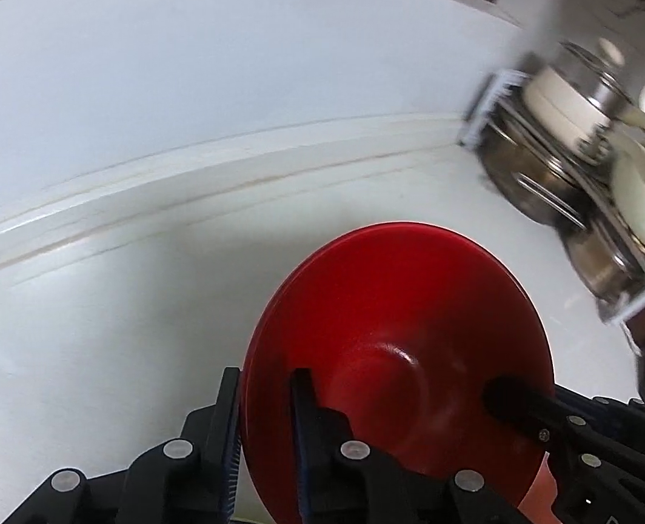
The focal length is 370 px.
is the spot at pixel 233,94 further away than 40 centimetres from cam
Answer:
No.
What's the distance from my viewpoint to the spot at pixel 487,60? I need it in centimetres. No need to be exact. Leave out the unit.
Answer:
46
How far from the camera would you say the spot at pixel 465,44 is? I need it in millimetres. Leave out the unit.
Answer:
412
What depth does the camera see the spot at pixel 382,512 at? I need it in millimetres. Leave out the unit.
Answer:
58
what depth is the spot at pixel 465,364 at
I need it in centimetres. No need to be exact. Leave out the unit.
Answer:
16
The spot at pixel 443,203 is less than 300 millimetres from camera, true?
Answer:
No.
